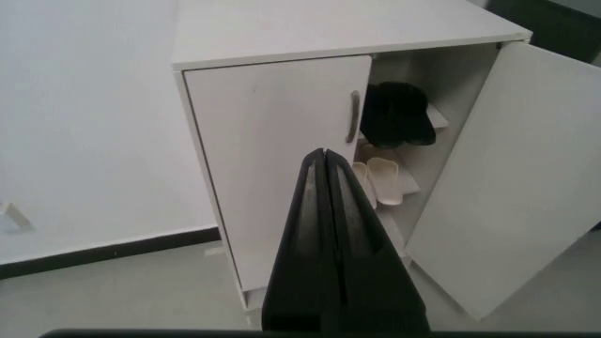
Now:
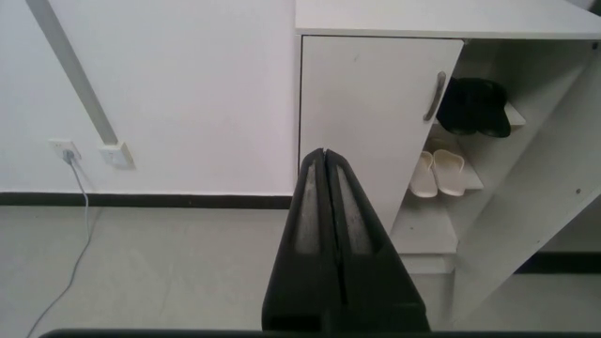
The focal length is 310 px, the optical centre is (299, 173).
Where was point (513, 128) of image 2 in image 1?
[437, 130]
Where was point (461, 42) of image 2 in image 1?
[369, 58]
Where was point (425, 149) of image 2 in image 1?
[357, 160]
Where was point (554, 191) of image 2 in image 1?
[485, 190]
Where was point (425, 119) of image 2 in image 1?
[348, 141]
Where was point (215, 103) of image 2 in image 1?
[117, 143]
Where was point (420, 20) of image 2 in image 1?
[320, 36]
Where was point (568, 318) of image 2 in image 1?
[513, 294]
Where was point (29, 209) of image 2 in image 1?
out of view
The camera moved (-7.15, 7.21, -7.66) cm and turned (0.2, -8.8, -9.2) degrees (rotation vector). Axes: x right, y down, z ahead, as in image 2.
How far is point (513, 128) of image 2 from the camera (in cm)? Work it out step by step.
In image 1: (437, 130)
Lens distortion: small
With the camera's turn undone = (437, 130) rotated by (-0.2, 8.8, 9.2) degrees = (504, 156)
Shift in y = 156 - 128 = 28 px
Pixels from centre = 156 - 173 = -17 px
Depth = (focal length * move down - pixels from centre * move ahead) / shift = (310 * 7.21 - (-17) * (-7.66)) / 28 = (2235.1 - 130.22) / 28 = 2104.88 / 28 = 75.2 cm
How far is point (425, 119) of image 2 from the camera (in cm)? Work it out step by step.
In image 1: (348, 141)
Lens distortion: small
With the camera's turn undone = (348, 141) rotated by (-0.2, 8.8, 9.2) degrees = (403, 153)
Shift in y = 153 - 119 = 34 px
Pixels from centre = 153 - 173 = -20 px
Depth = (focal length * move down - pixels from centre * move ahead) / shift = (310 * 7.21 - (-20) * (-7.66)) / 34 = (2235.1 - 153.2) / 34 = 2081.9 / 34 = 61.2 cm
